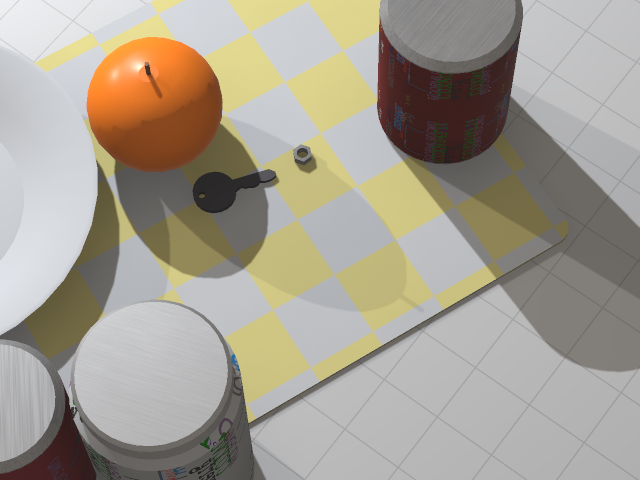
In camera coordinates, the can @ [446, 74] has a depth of 93.2 centimeters.
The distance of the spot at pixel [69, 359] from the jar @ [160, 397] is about 17.7 centimeters.
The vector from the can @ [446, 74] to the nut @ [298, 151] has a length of 12.8 centimeters.
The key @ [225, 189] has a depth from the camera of 101.9 centimeters.
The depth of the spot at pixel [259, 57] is 105.8 centimeters.
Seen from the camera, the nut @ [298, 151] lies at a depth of 102.9 centimeters.
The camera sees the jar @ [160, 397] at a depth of 81.6 centimeters.
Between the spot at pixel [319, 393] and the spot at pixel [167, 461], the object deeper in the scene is the spot at pixel [319, 393].
